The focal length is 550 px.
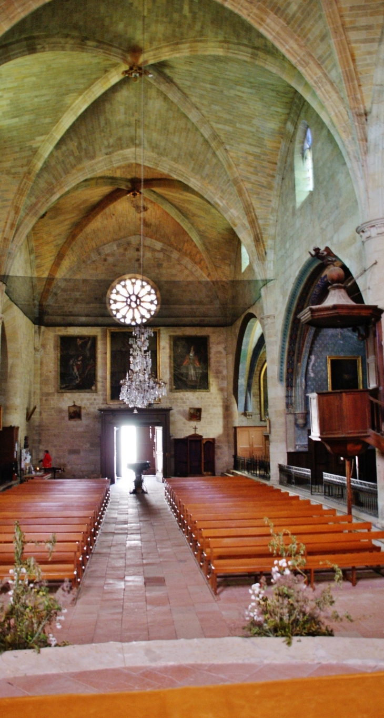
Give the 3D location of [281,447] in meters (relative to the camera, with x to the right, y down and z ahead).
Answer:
(2.52, 2.51, 15.59)

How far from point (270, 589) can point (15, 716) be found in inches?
186

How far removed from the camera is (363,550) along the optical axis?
22.7 ft

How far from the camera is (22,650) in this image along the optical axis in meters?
3.06

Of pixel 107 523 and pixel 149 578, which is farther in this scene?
pixel 107 523

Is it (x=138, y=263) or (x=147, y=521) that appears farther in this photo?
(x=138, y=263)

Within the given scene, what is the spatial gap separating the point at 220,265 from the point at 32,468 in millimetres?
10815

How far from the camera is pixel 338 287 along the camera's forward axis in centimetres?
870

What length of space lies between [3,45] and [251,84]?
5.82 meters

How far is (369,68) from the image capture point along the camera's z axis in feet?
31.6

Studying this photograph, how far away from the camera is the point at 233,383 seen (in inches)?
891

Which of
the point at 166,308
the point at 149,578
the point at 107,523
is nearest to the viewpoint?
the point at 149,578

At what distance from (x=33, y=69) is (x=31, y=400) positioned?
12.2 m

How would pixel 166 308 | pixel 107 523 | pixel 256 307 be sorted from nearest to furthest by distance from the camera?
pixel 107 523
pixel 256 307
pixel 166 308

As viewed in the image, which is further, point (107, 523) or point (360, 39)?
point (107, 523)

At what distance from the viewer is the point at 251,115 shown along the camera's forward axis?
14.4 m

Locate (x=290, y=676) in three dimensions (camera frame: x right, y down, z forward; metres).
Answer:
(0.47, 1.51, 2.62)

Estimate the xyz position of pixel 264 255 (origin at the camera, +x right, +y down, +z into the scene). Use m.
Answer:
(2.16, -3.08, 16.44)

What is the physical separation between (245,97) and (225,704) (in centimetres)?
1430

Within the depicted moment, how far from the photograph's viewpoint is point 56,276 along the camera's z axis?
2250 cm

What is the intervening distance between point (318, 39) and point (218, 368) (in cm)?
1488

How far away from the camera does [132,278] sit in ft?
78.4

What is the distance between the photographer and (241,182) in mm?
15836
